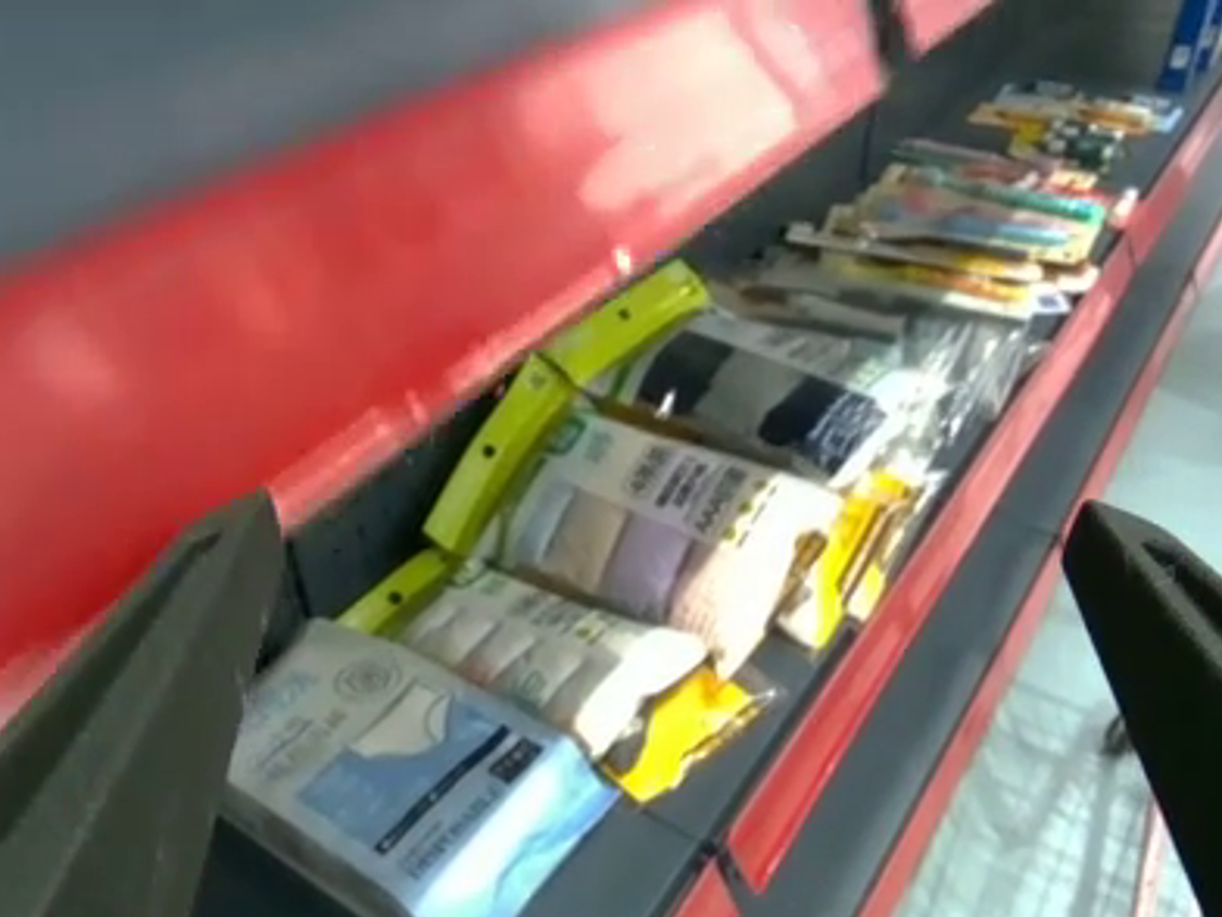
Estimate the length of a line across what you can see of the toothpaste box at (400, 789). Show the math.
Real size: about 12.5 cm
Edges: (329, 894), (472, 686)
Size in the image = sqrt((472 - 329)^2 + (894 - 686)^2) = 252 px
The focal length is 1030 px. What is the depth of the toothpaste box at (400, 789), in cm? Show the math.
Depth = focal length * real size / size in the image = 1030 * 12.5 / 252 = 51.1 cm
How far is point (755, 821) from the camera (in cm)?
55.4
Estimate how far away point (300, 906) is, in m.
0.501
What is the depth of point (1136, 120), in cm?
124.0
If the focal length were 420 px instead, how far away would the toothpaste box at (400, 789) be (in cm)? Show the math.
Depth = focal length * real size / size in the image = 420 * 12.5 / 252 = 20.8 cm
